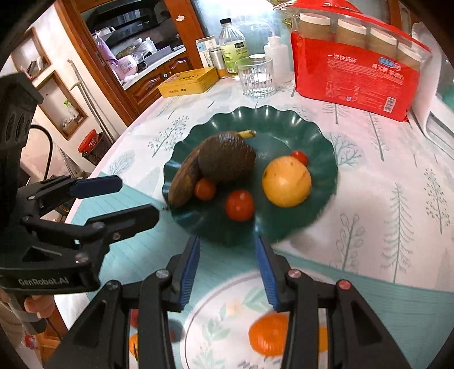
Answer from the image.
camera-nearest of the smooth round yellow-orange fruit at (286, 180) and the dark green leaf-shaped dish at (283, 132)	the smooth round yellow-orange fruit
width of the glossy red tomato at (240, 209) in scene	1.2 inches
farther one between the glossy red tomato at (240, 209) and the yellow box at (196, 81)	the yellow box
